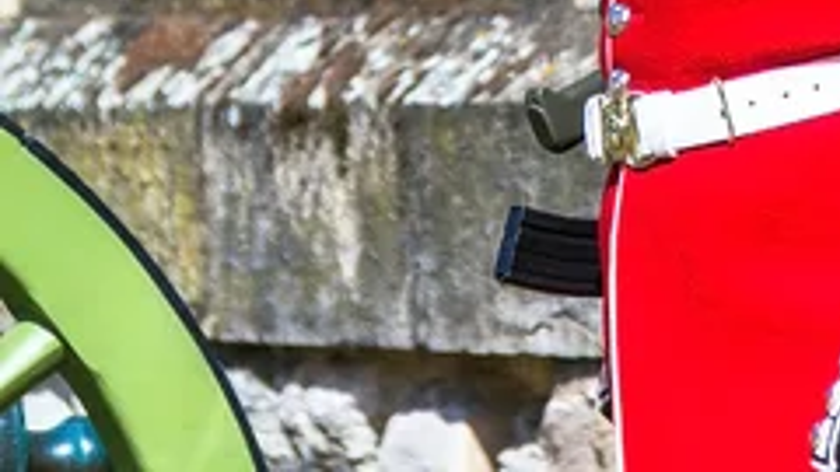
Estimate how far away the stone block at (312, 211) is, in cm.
1143.7
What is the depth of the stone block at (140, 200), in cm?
1172.7
